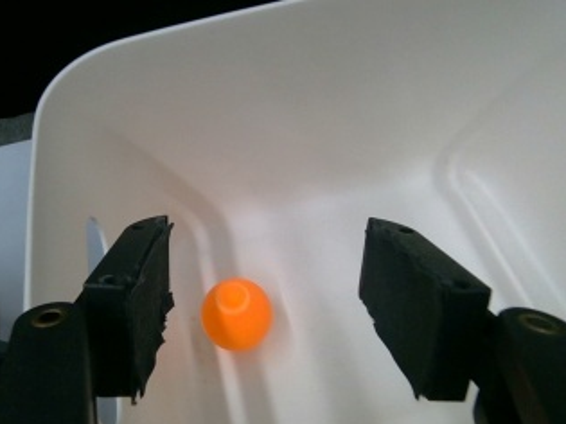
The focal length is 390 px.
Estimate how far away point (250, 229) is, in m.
0.271
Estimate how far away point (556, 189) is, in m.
0.220
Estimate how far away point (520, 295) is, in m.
0.236
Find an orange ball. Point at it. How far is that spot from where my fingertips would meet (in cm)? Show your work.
Where the fingertips would meet: pixel (258, 238), depth ≈ 11.2 cm
Orange ball: pixel (234, 315), depth ≈ 21.6 cm
Ahead = object depth - fingertip depth = 21.6 - 11.2 = 10.4 cm
Right of the fingertips ≈ -0.5 cm
Down from the fingertips ≈ 4.9 cm
Distance = √(ahead² + right² + down²) = √(10.4² + (-0.5)² + 4.9²) = 11.5 cm
